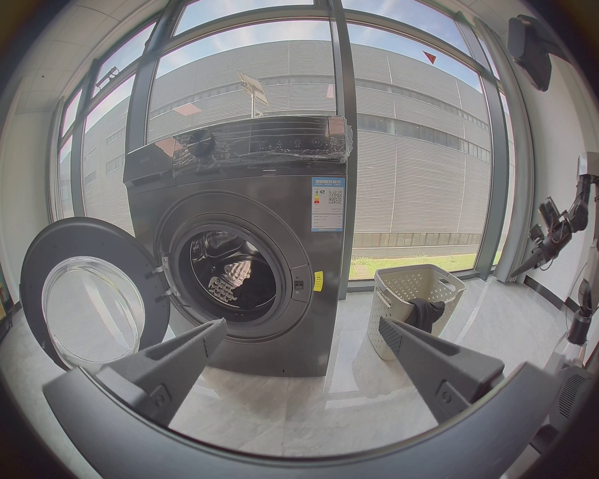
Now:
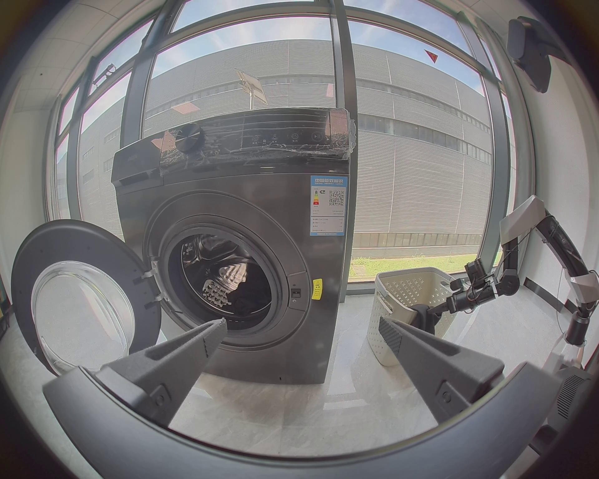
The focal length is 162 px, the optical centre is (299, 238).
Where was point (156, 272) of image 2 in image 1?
[166, 268]
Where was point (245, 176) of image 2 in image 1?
[253, 177]
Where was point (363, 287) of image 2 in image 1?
[364, 284]
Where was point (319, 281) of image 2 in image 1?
[320, 273]
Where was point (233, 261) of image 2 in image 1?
[238, 258]
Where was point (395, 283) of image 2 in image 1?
[394, 279]
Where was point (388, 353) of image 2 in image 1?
[387, 347]
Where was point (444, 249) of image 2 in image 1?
[444, 247]
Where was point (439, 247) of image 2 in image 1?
[439, 245]
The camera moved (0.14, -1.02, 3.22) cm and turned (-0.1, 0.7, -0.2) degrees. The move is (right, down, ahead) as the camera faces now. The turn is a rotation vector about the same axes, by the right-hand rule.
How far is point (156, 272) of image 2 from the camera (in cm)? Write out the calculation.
Same point in image 1: (166, 268)
Lens distortion: too large to triangulate
Depth ≈ 35.2 cm
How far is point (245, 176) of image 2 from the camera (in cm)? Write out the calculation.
Same point in image 1: (253, 177)
Lens distortion: small
With the camera's turn undone = (253, 177) rotated by (0.1, -0.7, 0.2) degrees = (251, 176)
Disparity in x = 251 − 245 = 6 px, too small to triangulate
Depth ≈ 27.1 cm
